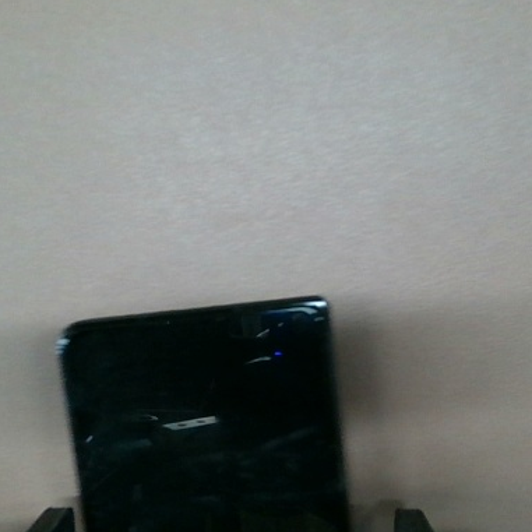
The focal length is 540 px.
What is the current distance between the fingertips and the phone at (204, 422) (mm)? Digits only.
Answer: 49
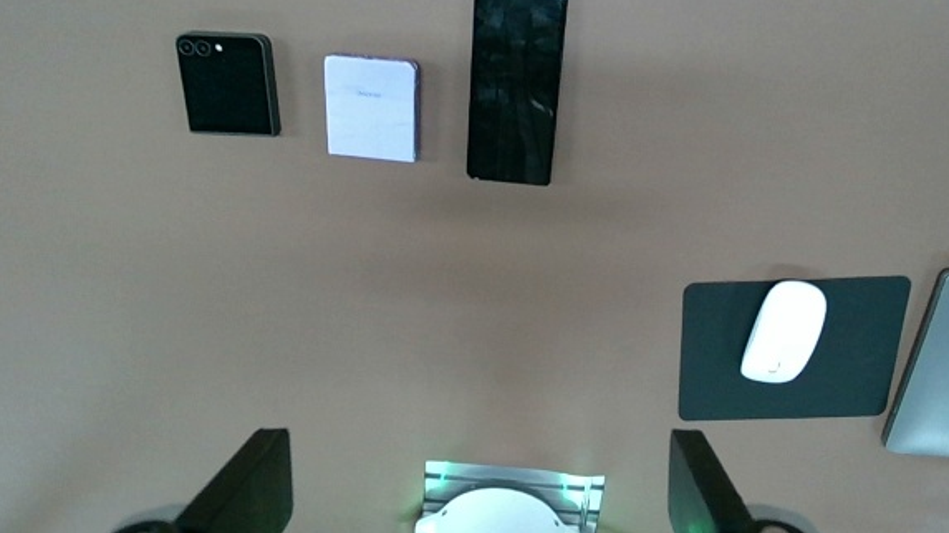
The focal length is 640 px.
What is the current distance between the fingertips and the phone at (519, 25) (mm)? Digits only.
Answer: 390
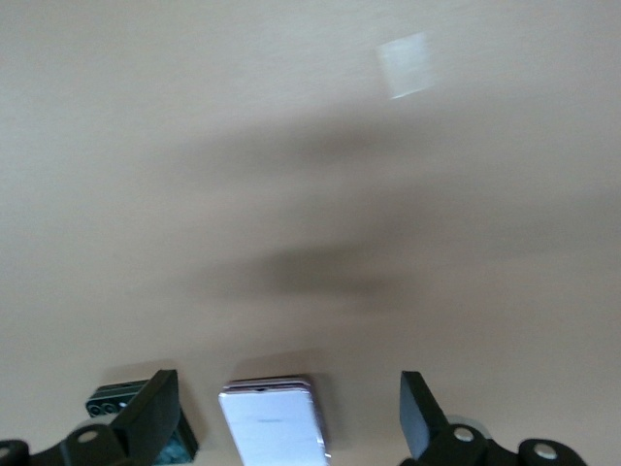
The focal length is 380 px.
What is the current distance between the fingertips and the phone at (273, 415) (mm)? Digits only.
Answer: 159
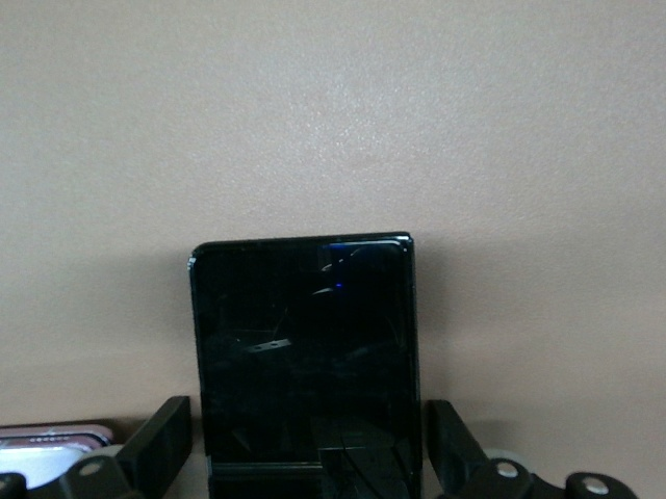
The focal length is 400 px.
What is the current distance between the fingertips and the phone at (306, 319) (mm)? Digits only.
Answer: 64
